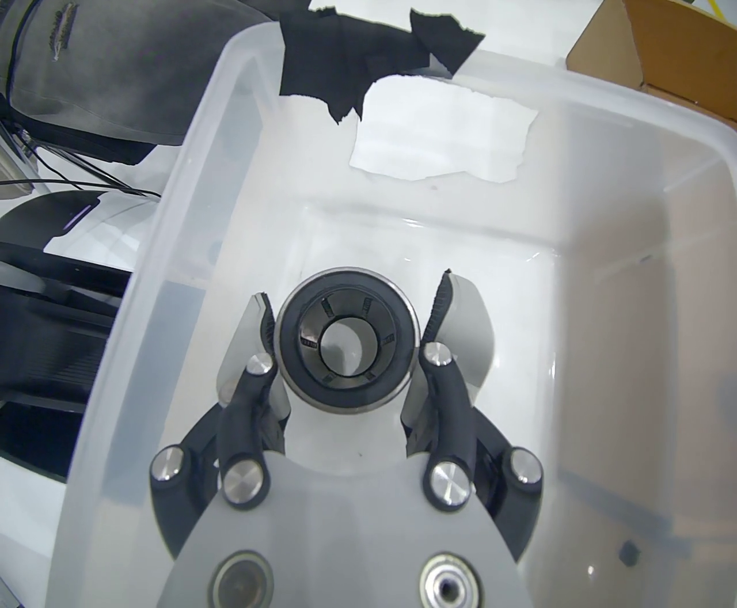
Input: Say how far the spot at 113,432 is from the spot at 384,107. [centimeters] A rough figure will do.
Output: approx 14 cm
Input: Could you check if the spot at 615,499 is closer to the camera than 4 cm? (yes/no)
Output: No.
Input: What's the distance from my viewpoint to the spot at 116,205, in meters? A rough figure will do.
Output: That's 0.44 m.
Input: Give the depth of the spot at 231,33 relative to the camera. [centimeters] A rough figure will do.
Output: I'd estimate 28 cm.
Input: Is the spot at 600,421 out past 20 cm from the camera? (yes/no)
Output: No.
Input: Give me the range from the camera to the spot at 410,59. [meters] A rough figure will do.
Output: Roughly 0.09 m.
